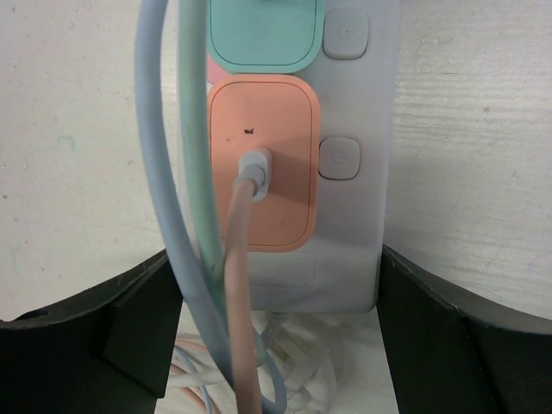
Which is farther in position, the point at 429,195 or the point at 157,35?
the point at 429,195

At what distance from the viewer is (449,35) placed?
0.434 ft

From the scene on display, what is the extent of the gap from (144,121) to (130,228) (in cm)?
12.9

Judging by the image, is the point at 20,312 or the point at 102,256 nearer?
the point at 102,256

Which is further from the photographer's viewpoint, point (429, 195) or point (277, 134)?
point (429, 195)

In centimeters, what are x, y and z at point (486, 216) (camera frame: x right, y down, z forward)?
(8.4, 0.1, 13.9)

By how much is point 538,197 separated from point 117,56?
20.8 cm

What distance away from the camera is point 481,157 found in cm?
13.6

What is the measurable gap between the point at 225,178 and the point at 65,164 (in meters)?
0.14

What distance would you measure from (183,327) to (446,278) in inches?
5.53

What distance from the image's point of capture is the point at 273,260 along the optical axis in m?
0.13

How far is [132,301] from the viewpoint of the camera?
0.305ft

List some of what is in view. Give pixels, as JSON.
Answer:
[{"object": "cable", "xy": [239, 219]}]

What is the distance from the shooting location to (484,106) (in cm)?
13.3

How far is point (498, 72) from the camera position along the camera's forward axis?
13.0 centimetres

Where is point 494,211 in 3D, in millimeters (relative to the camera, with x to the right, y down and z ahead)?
(87, 0, 138)

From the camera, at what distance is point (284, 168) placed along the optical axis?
0.367ft

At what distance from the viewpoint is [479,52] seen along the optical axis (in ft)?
0.43
